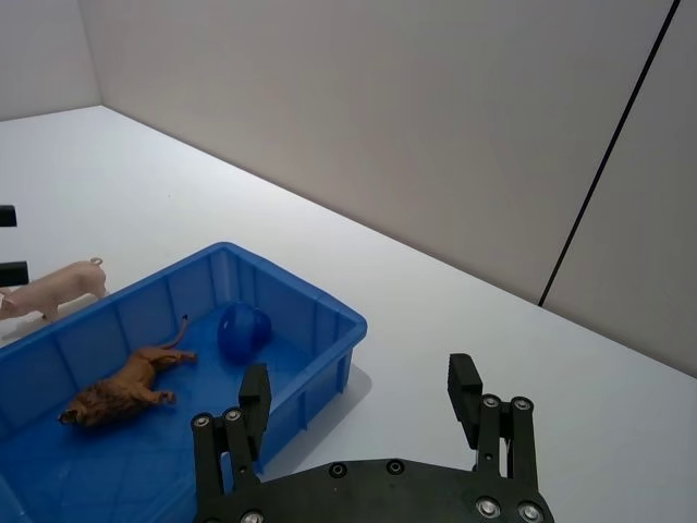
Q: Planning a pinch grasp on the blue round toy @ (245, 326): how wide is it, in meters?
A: That'd be about 0.04m.
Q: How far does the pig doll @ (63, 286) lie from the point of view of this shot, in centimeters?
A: I'd estimate 39cm.
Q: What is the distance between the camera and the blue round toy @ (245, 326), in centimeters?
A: Estimated at 38cm.
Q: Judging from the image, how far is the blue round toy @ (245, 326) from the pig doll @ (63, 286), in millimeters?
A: Just about 172mm.
